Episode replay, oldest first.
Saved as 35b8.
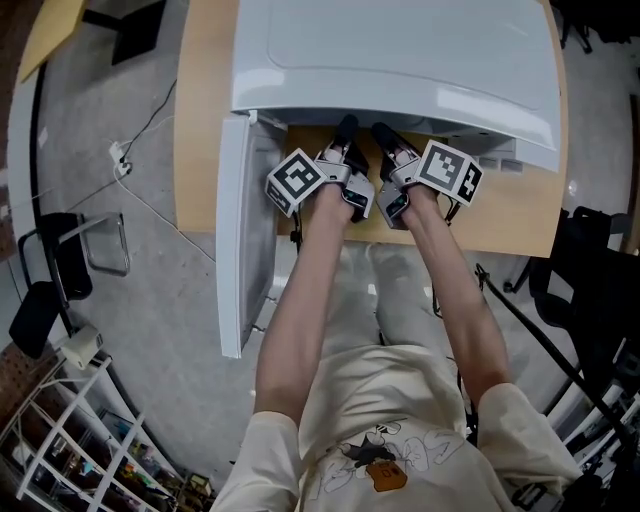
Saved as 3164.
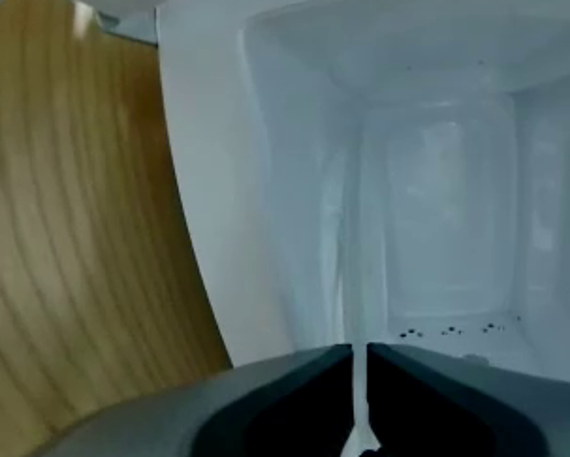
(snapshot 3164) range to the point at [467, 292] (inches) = 11.2
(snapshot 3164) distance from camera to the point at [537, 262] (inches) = 8.9
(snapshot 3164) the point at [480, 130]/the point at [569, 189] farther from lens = point at [480, 130]
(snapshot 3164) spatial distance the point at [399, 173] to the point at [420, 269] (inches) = 4.5
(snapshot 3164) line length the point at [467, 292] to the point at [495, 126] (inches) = 7.5
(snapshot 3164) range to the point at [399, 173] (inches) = 10.7
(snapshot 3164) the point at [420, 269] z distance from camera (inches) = 11.7
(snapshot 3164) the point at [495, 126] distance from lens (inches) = 8.8
